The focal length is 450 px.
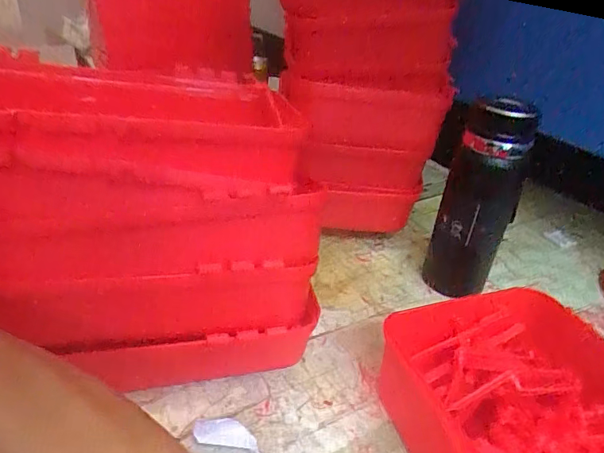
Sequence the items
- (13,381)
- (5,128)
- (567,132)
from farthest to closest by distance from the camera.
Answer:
(567,132) → (5,128) → (13,381)

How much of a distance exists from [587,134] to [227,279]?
65.3cm

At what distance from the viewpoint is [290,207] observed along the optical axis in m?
0.356

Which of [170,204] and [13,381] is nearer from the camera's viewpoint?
[13,381]

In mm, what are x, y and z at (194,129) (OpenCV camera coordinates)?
(-78, -70, 323)

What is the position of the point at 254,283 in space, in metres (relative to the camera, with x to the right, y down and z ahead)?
(-0.039, 0.047, 0.370)

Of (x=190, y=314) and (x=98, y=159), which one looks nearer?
(x=98, y=159)

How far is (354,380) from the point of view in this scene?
1.469 feet

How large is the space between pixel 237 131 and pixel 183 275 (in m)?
0.120

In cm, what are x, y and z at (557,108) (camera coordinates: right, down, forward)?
(38.1, -17.6, 67.7)

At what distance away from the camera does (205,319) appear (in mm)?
372

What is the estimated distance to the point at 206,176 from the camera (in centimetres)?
33.6

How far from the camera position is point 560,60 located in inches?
24.94

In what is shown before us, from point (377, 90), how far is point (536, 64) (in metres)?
0.248

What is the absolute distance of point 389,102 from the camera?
586 millimetres

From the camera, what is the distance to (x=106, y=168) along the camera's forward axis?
1.041ft

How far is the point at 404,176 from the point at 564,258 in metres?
0.294

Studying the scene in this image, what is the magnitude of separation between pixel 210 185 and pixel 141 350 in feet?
0.493

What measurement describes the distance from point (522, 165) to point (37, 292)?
0.478 m

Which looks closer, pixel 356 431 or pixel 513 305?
pixel 356 431

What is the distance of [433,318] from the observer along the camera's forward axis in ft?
1.359

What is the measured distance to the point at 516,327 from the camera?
0.456 metres

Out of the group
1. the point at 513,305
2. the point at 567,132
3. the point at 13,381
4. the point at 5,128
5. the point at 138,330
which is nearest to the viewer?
the point at 13,381
